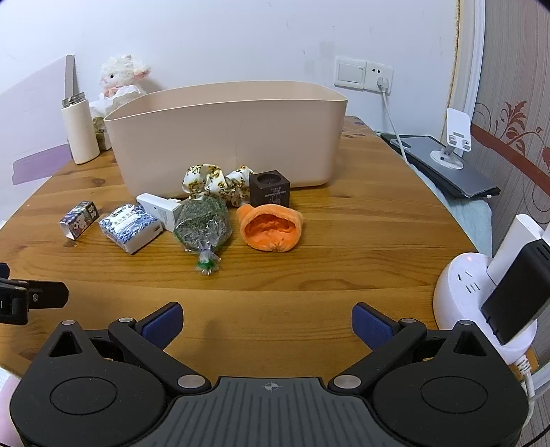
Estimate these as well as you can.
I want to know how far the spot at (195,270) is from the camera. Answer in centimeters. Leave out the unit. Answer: 22.1
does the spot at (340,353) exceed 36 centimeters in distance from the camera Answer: no
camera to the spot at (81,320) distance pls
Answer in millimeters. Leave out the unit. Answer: 168
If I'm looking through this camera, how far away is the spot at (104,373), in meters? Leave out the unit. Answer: 0.049
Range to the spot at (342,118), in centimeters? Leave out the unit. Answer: 28.2
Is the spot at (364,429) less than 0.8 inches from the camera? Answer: no
